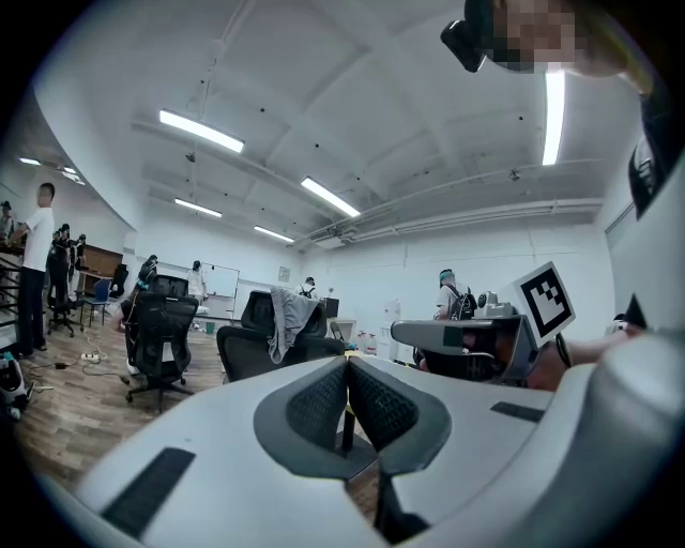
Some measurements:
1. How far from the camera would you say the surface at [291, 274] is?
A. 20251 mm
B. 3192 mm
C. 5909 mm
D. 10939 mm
C. 5909 mm
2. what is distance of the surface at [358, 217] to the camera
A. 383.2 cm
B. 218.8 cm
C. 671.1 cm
A. 383.2 cm
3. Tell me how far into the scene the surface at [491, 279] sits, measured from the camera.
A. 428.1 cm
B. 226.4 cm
B. 226.4 cm
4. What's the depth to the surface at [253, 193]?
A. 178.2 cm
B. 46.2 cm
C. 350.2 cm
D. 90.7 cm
C. 350.2 cm
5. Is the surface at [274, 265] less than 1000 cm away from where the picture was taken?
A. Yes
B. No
A. Yes
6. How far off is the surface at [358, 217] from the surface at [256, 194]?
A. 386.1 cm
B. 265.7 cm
B. 265.7 cm
